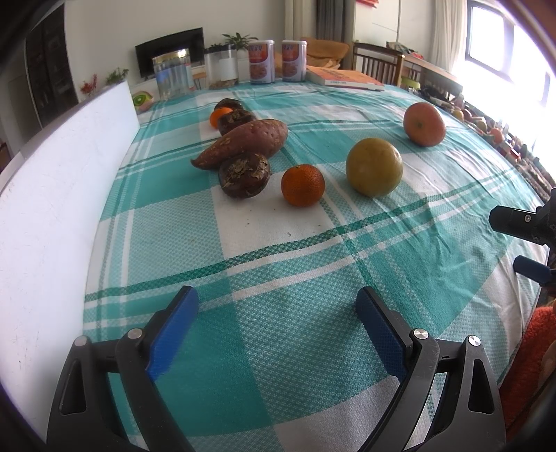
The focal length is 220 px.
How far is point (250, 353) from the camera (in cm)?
9.5
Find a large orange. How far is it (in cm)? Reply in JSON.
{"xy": [424, 124], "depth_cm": 21.5}
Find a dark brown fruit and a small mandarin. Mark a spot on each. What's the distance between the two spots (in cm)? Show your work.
Dark brown fruit: at (244, 175), depth ≈ 15.3 cm
Small mandarin: at (302, 186), depth ≈ 14.5 cm
Offset across the image ≈ 4.3 cm
Depth offset = 15.3 - 14.5 = 0.8 cm
Total distance = sqrt(offset across the image^2 + depth offset^2) = sqrt(4.3^2 + 0.8^2) = 4.4 cm
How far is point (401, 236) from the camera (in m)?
0.140
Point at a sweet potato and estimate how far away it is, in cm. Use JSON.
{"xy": [243, 142], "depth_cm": 17.5}
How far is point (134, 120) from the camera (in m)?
0.273
